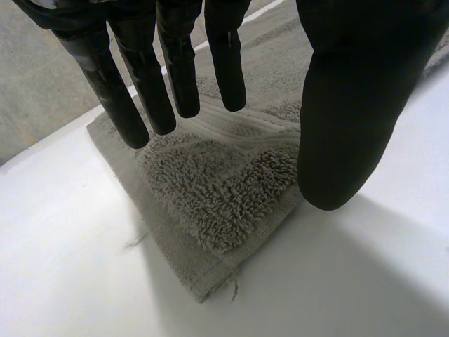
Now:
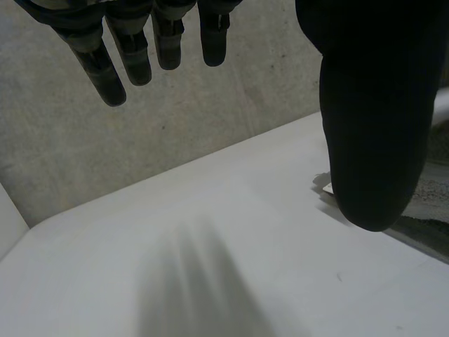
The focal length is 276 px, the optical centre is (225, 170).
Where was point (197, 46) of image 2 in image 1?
out of view
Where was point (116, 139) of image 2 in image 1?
[62, 59]
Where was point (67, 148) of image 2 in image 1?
[10, 76]
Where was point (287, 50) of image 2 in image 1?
out of view
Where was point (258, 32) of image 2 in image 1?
out of view
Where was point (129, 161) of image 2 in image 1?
[84, 82]
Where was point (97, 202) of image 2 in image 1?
[61, 129]
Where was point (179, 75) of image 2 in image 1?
out of view
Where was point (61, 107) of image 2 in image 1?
out of view
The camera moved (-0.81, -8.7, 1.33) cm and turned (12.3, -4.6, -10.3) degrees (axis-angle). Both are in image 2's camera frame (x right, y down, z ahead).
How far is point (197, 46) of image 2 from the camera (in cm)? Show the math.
Same point in image 1: out of view, so can't triangulate
Depth by eye ≈ 63.8 cm
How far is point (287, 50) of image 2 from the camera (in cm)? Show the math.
Same point in image 1: out of view, so can't triangulate
Depth by eye ≈ 70.0 cm
